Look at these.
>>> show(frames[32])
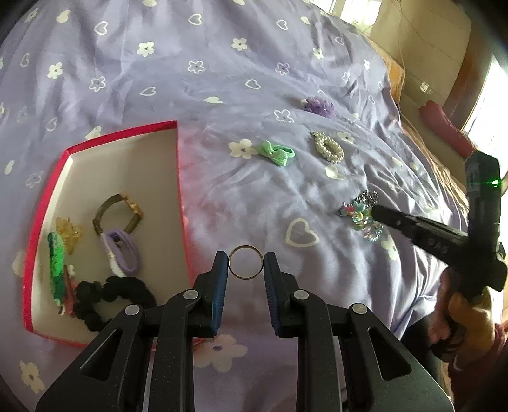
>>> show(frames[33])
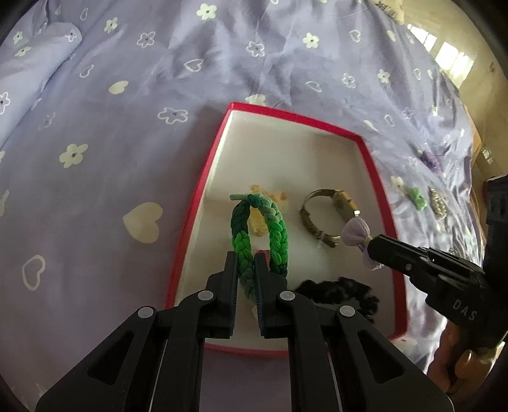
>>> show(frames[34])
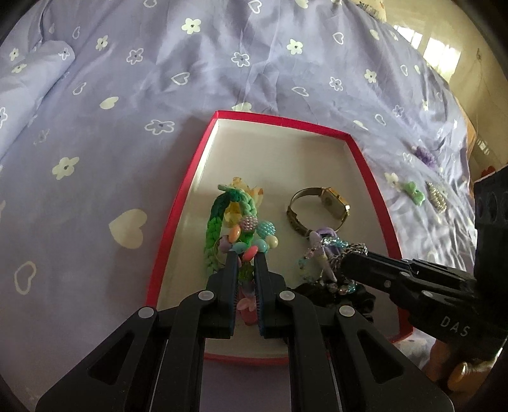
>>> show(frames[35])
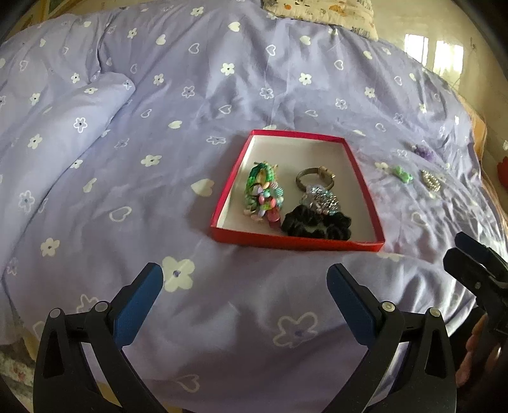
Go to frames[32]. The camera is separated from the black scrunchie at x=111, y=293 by 12.9 centimetres.
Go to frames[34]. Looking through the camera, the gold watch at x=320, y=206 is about 20.3 centimetres away.
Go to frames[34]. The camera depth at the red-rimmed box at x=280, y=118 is 26.6 centimetres.
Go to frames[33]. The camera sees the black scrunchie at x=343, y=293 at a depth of 14.0 centimetres.
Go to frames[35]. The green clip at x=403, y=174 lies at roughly 31.2 centimetres from the camera.
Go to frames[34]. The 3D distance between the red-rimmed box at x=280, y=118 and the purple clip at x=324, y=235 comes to 18.8 centimetres.
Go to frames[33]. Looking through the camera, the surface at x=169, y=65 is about 27.8 centimetres away.
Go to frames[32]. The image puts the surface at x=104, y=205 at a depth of 18.9 centimetres.
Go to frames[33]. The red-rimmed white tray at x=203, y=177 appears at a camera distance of 17.8 centimetres.
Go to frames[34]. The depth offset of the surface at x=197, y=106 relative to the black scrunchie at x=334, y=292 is 15.2 centimetres.
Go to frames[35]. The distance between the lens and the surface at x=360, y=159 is 36.9 centimetres.
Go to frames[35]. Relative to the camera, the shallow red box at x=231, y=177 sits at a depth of 30.0 centimetres.
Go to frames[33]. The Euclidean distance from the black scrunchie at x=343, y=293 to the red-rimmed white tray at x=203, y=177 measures 16.2 centimetres.
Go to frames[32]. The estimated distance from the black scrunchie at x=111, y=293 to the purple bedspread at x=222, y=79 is 47.0 centimetres.
